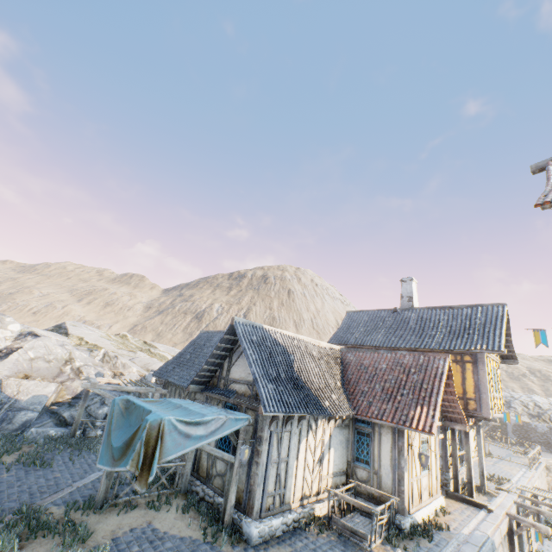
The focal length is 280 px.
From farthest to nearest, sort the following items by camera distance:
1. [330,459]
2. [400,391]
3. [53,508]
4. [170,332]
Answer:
[170,332]
[400,391]
[330,459]
[53,508]

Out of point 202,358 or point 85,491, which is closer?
point 85,491

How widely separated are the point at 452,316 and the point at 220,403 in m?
14.4

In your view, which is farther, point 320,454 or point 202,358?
point 202,358

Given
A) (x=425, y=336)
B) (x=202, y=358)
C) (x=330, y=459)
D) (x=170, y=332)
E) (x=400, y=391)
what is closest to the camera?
(x=330, y=459)

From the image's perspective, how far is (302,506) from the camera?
9.50m

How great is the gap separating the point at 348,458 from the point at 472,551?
4.47 meters

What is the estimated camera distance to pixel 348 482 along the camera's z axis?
10.7m

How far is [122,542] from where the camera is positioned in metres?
7.08

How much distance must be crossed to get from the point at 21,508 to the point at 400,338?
1777cm

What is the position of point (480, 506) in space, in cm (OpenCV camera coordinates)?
(939, 1057, 1265)

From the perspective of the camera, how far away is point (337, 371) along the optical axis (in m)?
13.9

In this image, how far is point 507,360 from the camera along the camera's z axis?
16.5 metres

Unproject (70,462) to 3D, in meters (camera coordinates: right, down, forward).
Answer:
(-8.36, 7.58, 11.21)

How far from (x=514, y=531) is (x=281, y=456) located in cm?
1178

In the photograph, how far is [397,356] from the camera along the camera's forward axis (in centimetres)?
1350

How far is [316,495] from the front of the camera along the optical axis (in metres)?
10.2

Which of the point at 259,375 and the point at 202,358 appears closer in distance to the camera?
the point at 259,375

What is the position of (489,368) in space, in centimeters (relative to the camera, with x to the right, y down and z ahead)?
(1115, 484, 1442)

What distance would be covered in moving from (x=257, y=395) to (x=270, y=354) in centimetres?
162

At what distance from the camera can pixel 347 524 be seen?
878cm

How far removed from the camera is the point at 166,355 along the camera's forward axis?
31.1 metres

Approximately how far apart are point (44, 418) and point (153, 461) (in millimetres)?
12221
